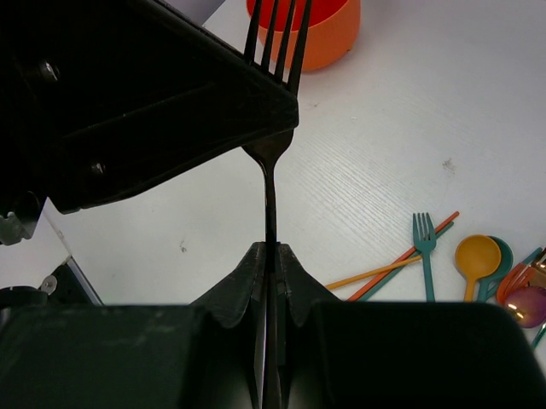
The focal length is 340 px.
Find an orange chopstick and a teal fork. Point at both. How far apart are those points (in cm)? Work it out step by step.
Orange chopstick: pixel (452, 217), depth ≈ 37.4 cm
Teal fork: pixel (423, 227), depth ≈ 37.6 cm
Gap in the image plane ≈ 3.4 cm
Depth gap = 37.6 − 37.4 = 0.2 cm
Distance = √(gap in the image plane² + depth gap²) = √(3.4² + 0.2²) = 3.4 cm
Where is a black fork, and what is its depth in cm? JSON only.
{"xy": [266, 151], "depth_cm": 12.9}
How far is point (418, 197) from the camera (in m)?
0.395
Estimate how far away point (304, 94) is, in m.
0.487
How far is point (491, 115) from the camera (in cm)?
40.0
